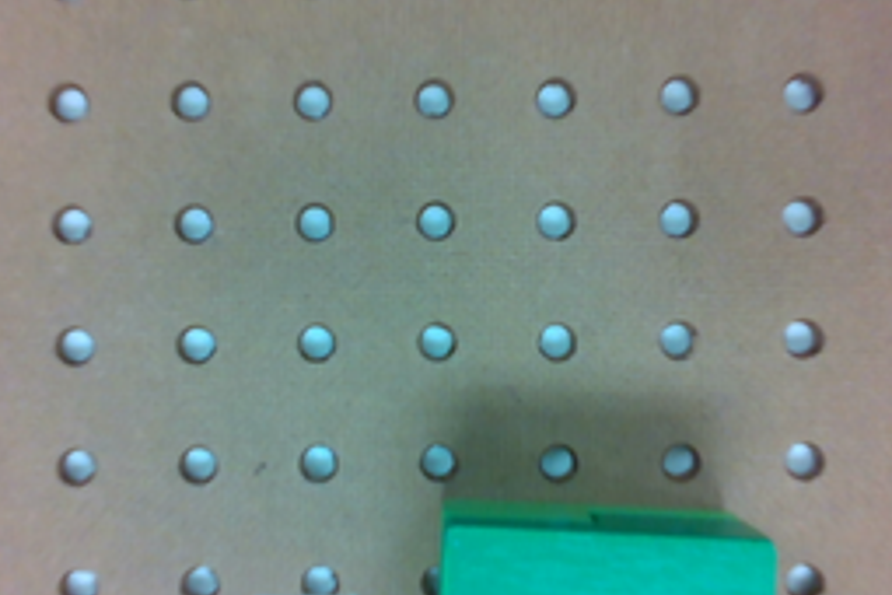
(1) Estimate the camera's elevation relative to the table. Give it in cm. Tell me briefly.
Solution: It's 21.7cm up.
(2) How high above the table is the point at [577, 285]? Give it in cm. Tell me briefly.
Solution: Its height is 0.0cm.
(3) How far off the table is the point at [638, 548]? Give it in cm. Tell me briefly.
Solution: It's 3.1cm up.
